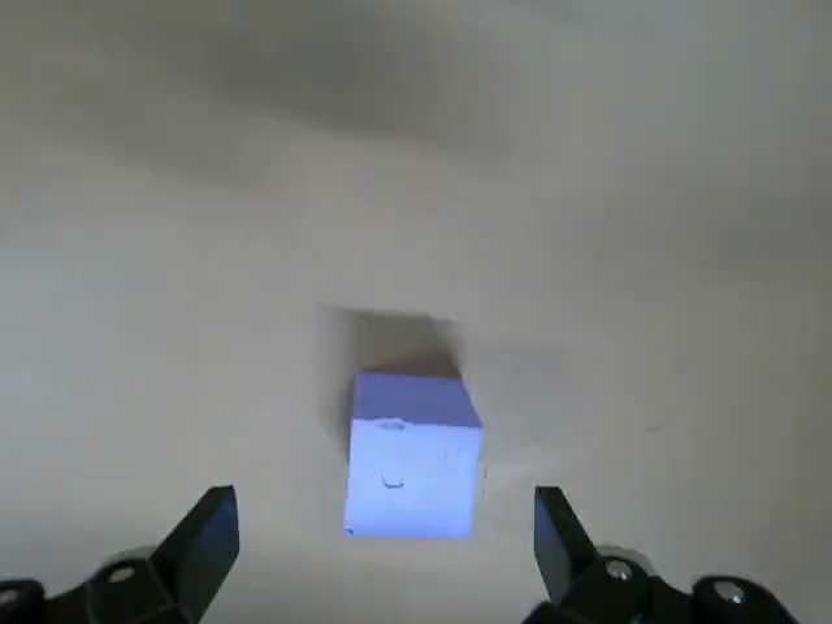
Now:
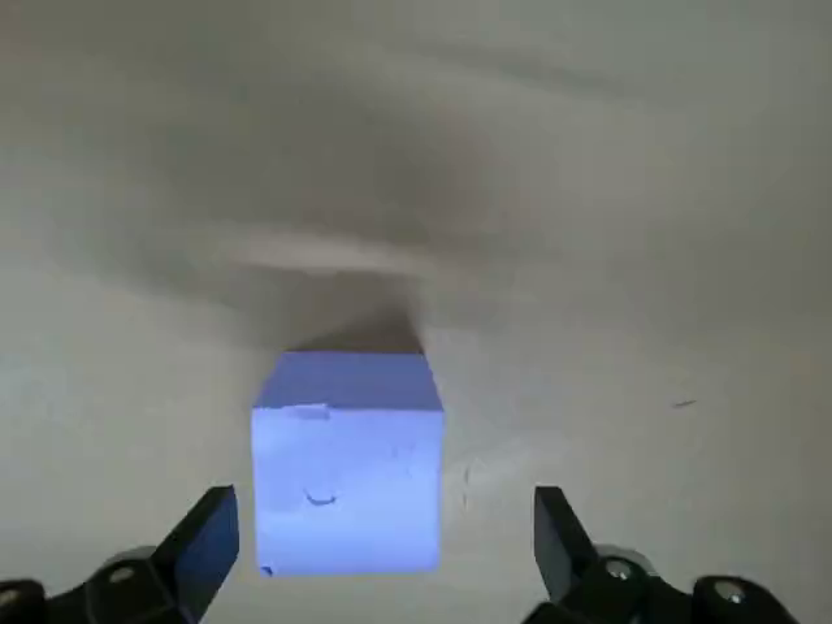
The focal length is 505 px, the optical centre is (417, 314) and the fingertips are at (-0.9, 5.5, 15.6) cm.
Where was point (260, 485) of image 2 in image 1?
[353, 471]
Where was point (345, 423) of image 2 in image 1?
[413, 432]
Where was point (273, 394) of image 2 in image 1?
[363, 408]
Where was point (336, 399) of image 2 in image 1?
[407, 415]
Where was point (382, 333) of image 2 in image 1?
[430, 361]
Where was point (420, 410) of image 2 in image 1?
[465, 426]
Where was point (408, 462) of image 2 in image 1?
[454, 462]
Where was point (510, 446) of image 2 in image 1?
[524, 453]
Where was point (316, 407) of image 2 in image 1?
[395, 421]
